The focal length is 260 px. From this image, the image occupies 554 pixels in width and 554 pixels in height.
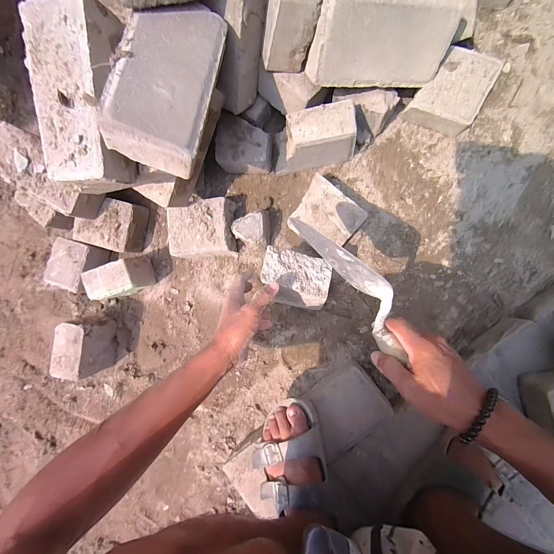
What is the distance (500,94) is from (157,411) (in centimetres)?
75.2

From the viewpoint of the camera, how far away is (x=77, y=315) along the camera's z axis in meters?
0.618

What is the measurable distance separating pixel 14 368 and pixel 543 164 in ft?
3.931

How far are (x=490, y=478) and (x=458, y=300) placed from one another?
0.896ft

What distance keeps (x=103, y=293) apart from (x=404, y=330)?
551mm

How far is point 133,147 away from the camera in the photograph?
1.060 feet

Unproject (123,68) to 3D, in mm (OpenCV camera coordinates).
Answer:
(-173, -235, 297)

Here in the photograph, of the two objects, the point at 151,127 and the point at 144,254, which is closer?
the point at 151,127

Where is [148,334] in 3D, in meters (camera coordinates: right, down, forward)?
(-0.294, 0.132, 0.605)

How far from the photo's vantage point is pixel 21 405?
2.108ft

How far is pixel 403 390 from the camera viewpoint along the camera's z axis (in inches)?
11.39

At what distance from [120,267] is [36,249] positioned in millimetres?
297

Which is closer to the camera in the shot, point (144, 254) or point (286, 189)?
point (286, 189)

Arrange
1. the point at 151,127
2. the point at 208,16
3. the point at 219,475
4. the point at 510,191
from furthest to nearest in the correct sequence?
the point at 219,475 → the point at 510,191 → the point at 208,16 → the point at 151,127

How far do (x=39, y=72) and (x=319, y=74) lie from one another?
0.376m

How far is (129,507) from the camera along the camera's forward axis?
58.2 cm

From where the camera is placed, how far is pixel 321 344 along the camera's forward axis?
20.91 inches

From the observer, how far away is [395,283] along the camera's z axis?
1.691ft

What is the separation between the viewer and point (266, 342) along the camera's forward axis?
1.826 feet

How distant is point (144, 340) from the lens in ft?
1.993

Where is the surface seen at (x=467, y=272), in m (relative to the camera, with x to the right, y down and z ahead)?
(0.353, -0.008, 0.488)

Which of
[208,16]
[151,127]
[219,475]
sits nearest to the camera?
[151,127]

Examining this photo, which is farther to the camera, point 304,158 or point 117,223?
point 117,223
